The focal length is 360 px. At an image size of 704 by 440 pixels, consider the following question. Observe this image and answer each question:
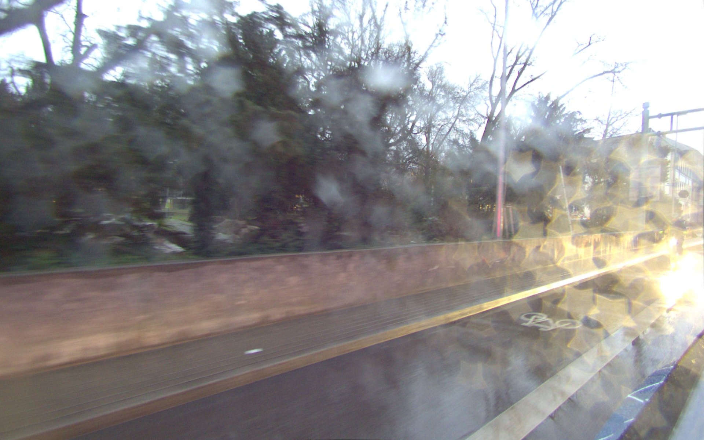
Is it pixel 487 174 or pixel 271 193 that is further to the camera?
pixel 487 174

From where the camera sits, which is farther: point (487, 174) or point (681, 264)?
point (487, 174)

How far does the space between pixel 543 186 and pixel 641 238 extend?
5948 mm

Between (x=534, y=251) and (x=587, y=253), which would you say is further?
(x=587, y=253)

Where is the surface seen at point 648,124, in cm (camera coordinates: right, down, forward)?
(1643, -482, 1987)

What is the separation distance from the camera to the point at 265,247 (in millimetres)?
6055

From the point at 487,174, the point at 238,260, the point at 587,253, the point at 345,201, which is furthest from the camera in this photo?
the point at 487,174

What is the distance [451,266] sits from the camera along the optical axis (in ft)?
23.1

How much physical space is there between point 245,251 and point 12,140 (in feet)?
10.2

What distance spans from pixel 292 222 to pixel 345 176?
1334 mm

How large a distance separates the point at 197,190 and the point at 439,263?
17.1 feet

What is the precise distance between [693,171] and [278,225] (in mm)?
92163

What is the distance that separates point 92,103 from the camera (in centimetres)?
530

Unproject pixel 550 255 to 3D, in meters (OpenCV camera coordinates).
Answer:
(5.68, 1.06, 10.15)

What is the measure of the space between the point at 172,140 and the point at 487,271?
21.6 ft

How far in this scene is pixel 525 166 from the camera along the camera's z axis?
17.1 metres

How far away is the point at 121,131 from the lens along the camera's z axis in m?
5.73

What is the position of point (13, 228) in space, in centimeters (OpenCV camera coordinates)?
(-388, 15, 423)

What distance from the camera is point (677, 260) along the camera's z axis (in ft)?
39.0

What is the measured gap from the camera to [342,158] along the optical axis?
7245 millimetres

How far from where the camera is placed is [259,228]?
6.49 metres

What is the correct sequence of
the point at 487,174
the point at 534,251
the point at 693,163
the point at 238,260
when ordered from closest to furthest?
the point at 238,260
the point at 534,251
the point at 487,174
the point at 693,163

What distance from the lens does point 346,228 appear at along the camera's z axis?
23.1ft
